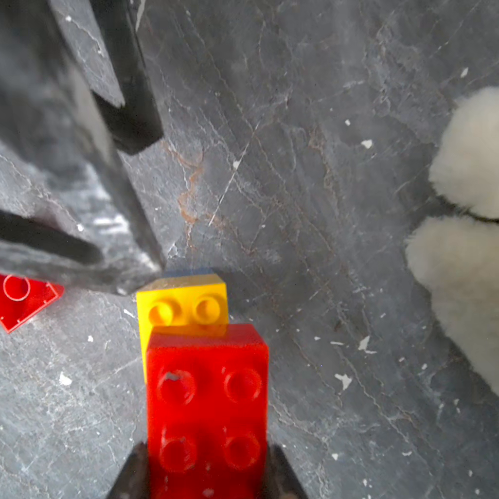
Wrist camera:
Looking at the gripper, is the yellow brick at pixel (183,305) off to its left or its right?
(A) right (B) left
B
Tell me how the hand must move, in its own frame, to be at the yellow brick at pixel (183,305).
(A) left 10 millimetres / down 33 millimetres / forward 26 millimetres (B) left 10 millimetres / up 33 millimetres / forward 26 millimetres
B
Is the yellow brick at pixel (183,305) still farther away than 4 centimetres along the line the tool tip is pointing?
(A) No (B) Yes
A
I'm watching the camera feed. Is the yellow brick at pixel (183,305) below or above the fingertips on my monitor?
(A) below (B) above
B
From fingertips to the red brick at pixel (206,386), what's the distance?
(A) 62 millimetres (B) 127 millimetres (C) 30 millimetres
C
